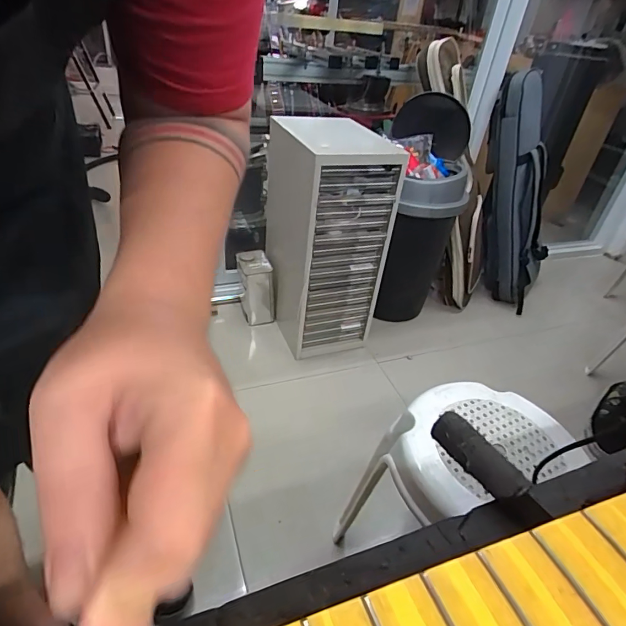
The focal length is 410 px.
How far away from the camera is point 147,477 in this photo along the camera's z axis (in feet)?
0.438

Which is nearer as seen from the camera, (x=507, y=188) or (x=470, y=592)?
(x=470, y=592)

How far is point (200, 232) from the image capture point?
28.5cm

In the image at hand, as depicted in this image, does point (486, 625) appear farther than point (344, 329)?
No

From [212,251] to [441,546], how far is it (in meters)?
0.231

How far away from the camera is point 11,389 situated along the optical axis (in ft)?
1.546

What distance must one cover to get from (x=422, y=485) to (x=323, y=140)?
1352 millimetres

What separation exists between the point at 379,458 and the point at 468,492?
18.5cm

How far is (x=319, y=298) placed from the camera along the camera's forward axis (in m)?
1.366

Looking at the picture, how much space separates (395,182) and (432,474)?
0.819m

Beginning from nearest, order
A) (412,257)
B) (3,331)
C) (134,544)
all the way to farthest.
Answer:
1. (134,544)
2. (3,331)
3. (412,257)

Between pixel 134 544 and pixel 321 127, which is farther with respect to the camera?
pixel 321 127

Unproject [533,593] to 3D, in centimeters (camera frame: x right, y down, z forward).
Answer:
(8.2, 10.4, 15.3)

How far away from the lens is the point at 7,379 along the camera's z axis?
461 millimetres

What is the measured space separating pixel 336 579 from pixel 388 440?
57.6cm

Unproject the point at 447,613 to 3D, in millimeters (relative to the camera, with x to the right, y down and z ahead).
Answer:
(47, 105, 145)

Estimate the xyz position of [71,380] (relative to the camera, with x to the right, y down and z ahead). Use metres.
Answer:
(-0.092, 0.026, 0.157)

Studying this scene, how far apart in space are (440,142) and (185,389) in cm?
154.2

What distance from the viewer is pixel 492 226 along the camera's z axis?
1.804 meters

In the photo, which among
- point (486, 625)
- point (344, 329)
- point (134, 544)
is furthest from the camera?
point (344, 329)

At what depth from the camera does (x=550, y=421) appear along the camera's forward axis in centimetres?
73.0

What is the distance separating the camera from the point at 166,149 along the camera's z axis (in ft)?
1.026

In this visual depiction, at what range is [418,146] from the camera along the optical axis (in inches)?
58.66
